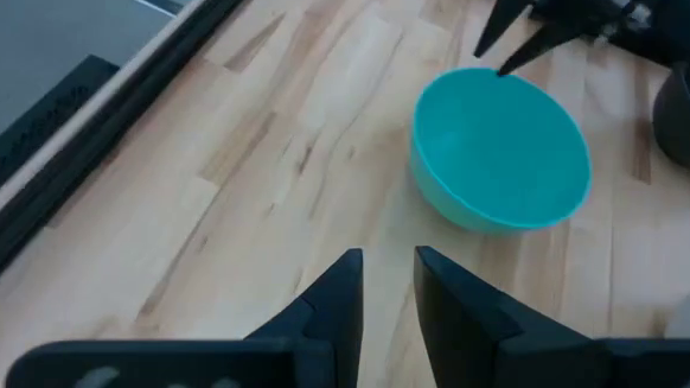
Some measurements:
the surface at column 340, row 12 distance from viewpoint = 44.8 cm
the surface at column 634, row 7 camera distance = 22.8 cm
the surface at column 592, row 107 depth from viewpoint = 45.0 cm
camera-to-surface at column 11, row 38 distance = 137.4 cm
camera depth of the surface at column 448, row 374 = 7.7 cm
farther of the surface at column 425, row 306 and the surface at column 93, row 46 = the surface at column 93, row 46
